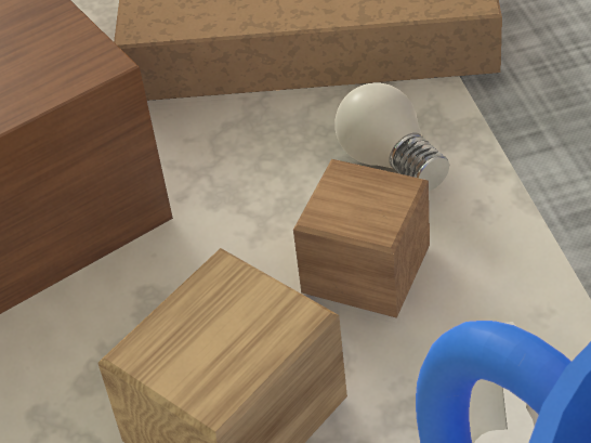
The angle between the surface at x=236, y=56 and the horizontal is 90°.
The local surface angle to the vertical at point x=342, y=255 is 0°.
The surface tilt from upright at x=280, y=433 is 0°.
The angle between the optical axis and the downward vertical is 43°.
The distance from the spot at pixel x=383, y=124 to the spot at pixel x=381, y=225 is 2 inches.
